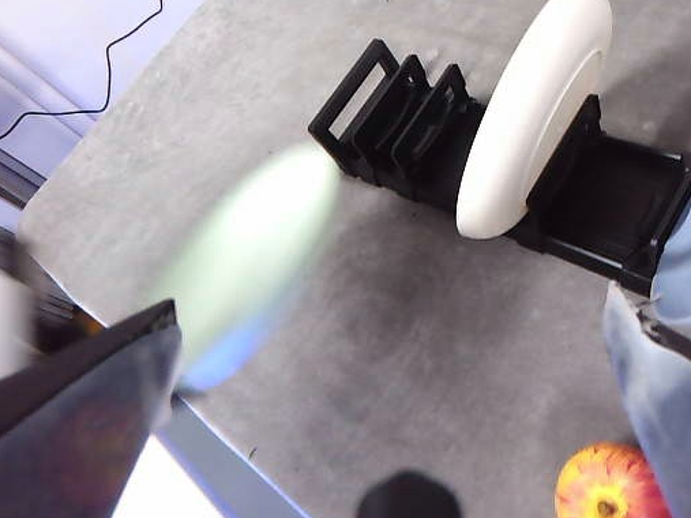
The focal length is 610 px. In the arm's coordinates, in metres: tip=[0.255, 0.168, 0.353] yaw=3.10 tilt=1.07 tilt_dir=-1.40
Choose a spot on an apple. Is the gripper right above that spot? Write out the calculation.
Apple: at (608, 487)
Going straight down, the gripper lands: below the picture
Gap right in the picture ≈ 0.023 m
Gap up in the picture ≈ 0.022 m
Picture right, in the arm's axes = (cos(yaw), sin(yaw)) = (cos(3.10), sin(3.10)) = (-0.999, 0.042)
Picture up, in the arm's axes = (-sin(yaw), cos(yaw)) = (-0.042, -0.999)
Move = gap right × picture right + gap up × picture up = 0.023 × (-0.999, 0.042) + 0.022 × (-0.042, -0.999) = (-0.024, -0.021) m
New position = tip + move = (0.255, 0.168) + (-0.024, -0.021) = (0.231, 0.147) m
Length of the move = √((-0.024)² + (-0.021)²) = 0.032 m
Lined up (within 0.02 m)? 0.032 ≥ 0.02, so no
